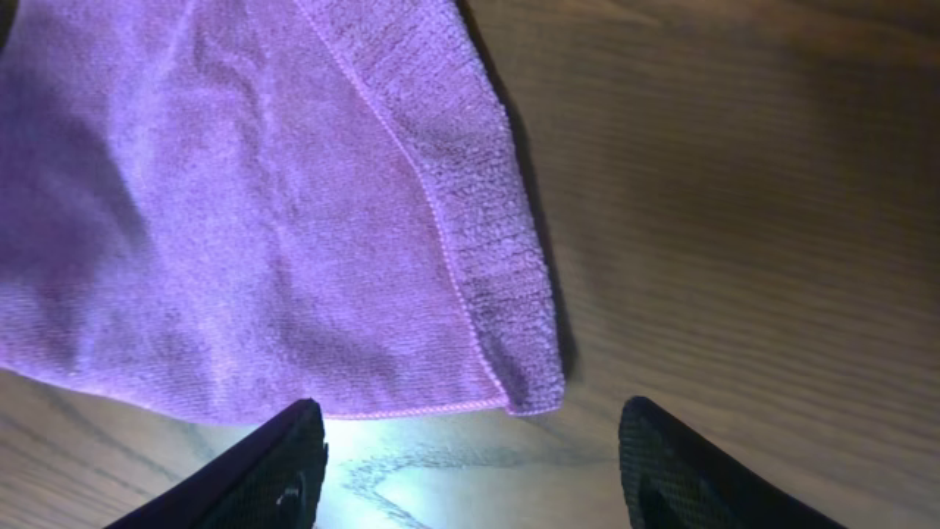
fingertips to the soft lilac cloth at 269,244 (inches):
6.4
